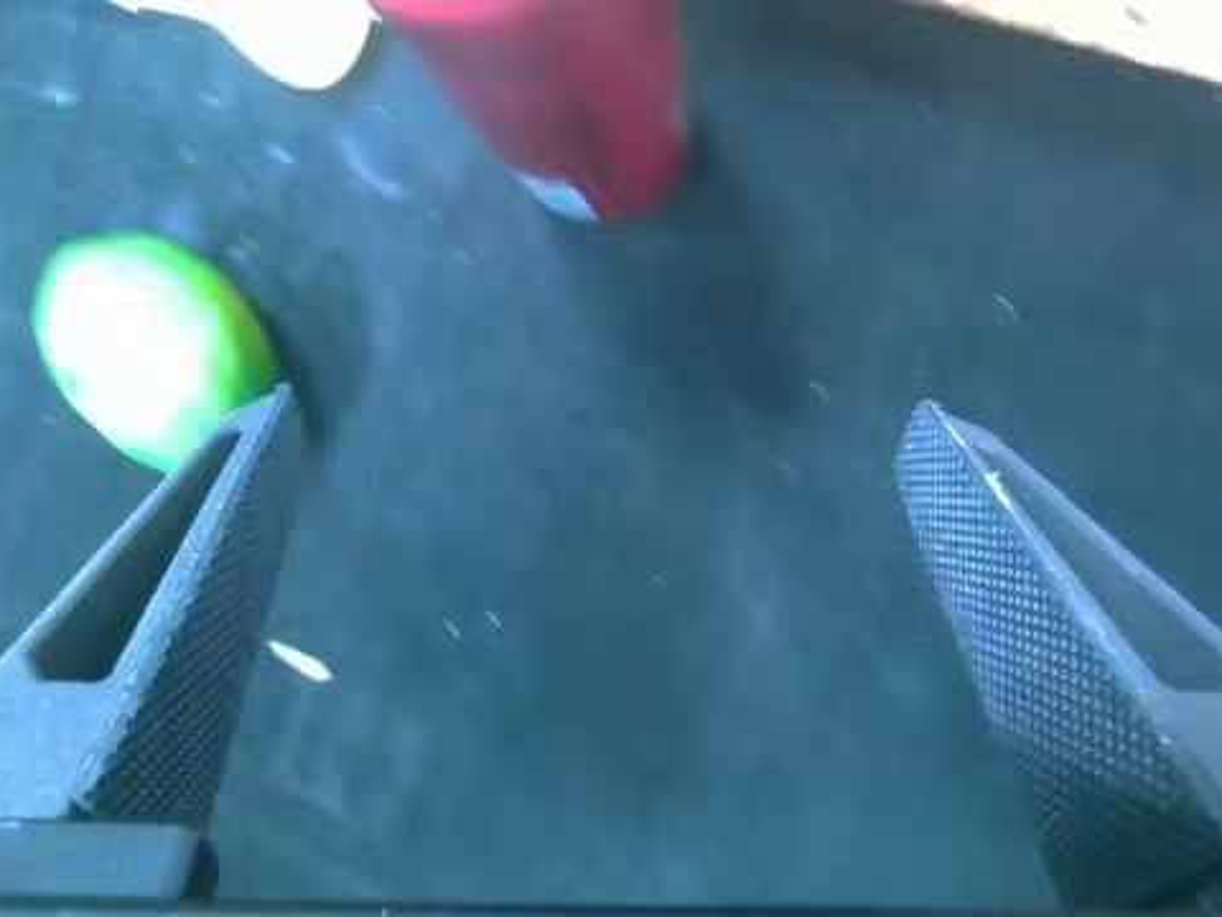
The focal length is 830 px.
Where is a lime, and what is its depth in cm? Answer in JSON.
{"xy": [146, 345], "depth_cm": 24.3}
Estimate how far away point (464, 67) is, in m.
0.155
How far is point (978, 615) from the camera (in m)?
0.106
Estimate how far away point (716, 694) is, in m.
0.258
